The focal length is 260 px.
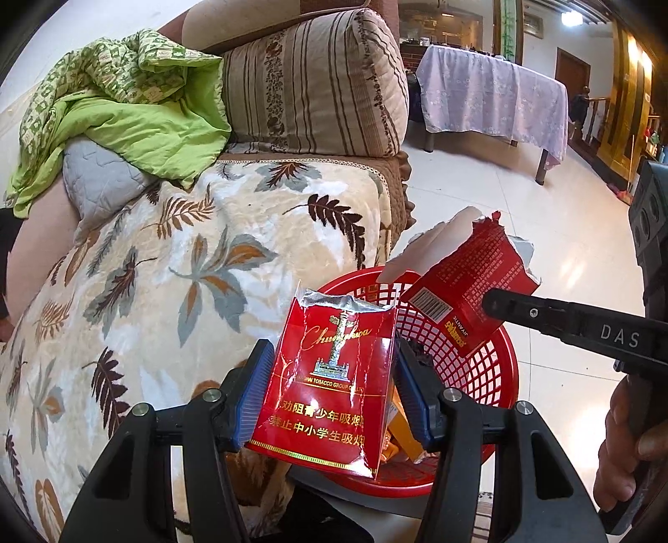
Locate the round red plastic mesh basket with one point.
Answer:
(497,368)

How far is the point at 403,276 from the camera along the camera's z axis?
6.67 inches

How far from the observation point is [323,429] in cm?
8.5

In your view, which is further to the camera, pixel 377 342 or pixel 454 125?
pixel 454 125

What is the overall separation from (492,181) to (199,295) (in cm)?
158.4

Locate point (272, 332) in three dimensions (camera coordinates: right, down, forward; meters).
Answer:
(-0.057, 0.051, 0.235)

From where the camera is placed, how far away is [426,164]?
1.36 metres

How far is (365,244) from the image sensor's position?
0.36 m

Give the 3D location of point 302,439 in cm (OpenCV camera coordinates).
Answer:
(-1.1, 6.1, 8.3)

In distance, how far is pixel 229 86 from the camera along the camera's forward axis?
48.8 centimetres

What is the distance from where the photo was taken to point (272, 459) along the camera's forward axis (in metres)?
0.20

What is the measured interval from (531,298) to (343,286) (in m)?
0.17

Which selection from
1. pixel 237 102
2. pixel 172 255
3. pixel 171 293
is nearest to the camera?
pixel 171 293

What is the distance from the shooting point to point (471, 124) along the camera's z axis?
1.25 metres

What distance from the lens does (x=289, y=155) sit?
1.652 feet

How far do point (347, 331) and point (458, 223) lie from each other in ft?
0.29

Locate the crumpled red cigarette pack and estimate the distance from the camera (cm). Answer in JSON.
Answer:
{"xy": [330, 384], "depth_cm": 9.7}

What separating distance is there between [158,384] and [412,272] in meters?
0.24

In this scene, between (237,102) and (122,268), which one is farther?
(237,102)
